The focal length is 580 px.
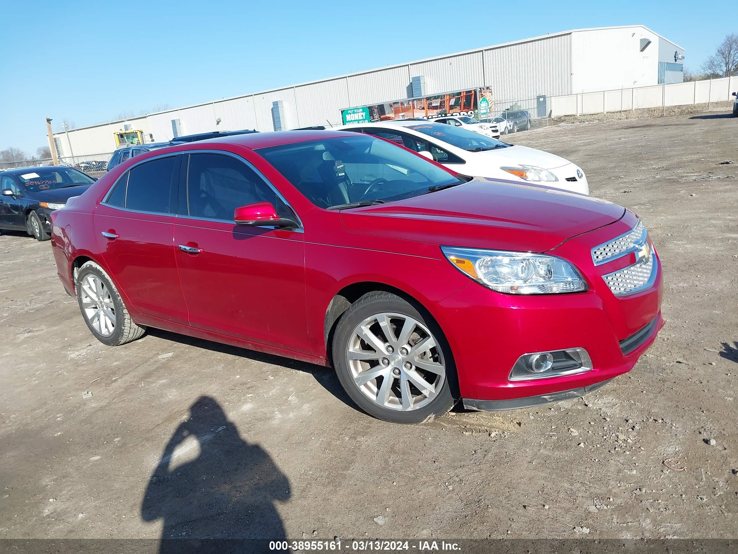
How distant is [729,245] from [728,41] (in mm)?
88262

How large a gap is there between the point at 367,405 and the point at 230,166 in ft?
6.33

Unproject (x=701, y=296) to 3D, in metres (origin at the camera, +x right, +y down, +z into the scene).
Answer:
(2.84, 0.17, 4.98)

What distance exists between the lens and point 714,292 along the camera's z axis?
16.6ft

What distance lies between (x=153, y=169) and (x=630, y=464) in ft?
13.0

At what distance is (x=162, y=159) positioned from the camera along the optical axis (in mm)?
4660

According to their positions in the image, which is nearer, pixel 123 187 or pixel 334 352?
pixel 334 352

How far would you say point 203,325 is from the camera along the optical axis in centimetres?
434

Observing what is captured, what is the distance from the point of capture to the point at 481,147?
8.95m

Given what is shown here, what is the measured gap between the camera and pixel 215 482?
3123 mm

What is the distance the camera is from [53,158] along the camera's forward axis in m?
46.7

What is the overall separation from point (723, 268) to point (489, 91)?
39.4 meters

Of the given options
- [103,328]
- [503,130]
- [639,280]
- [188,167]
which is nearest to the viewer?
[639,280]

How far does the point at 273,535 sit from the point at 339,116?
57.1 m

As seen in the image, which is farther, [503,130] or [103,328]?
[503,130]

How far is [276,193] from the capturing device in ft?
12.4

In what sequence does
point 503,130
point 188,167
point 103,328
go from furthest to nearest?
point 503,130 → point 103,328 → point 188,167

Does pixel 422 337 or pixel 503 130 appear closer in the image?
pixel 422 337

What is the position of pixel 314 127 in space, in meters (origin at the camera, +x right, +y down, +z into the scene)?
(-0.80, -2.19, 8.53)

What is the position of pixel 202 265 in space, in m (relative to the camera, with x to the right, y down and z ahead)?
(-1.18, -0.08, 4.12)

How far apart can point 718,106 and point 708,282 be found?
43896 millimetres

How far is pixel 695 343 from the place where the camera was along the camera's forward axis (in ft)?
13.5

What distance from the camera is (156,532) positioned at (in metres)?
2.78
